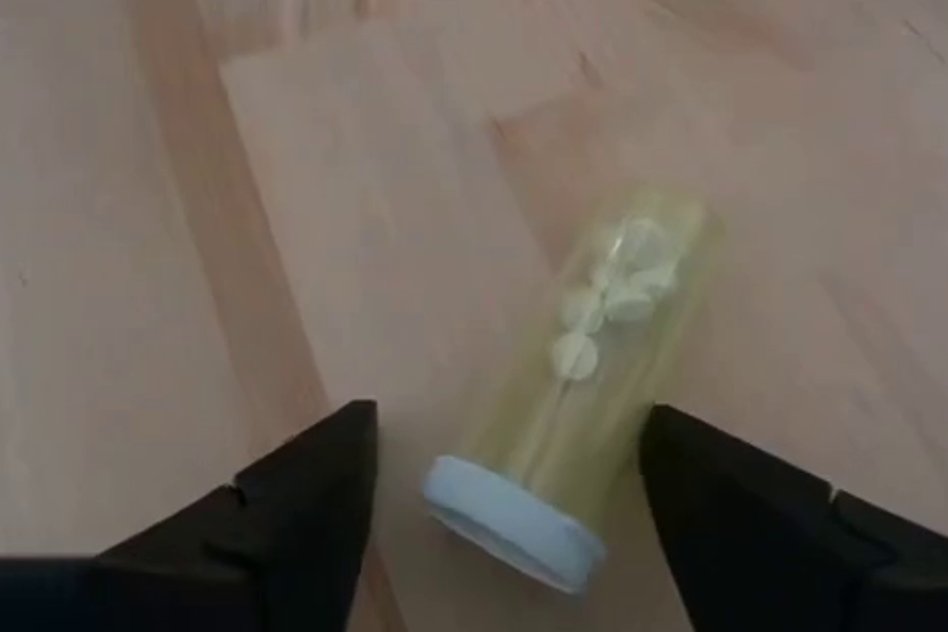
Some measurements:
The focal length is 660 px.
When a scanner sweeps this picture from top to bottom, does it reach the pale yellow translucent medicine bottle located at (x=590, y=394) earlier than the white cap located at (x=514, y=520)? Yes
Ranked by vertical place in the image, with rank 1 nearest the top edge, which of the pale yellow translucent medicine bottle located at (x=590, y=394) or the white cap located at (x=514, y=520) has the lower-numbered rank? The pale yellow translucent medicine bottle
